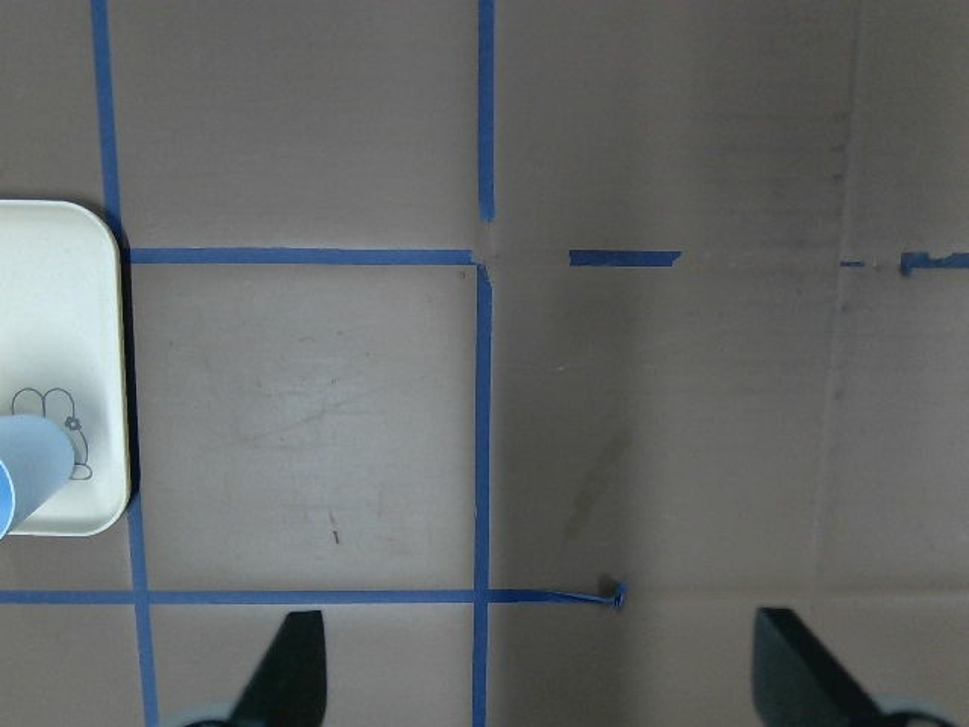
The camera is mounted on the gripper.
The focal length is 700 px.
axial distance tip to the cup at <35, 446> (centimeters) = 27.5
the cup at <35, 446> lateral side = left
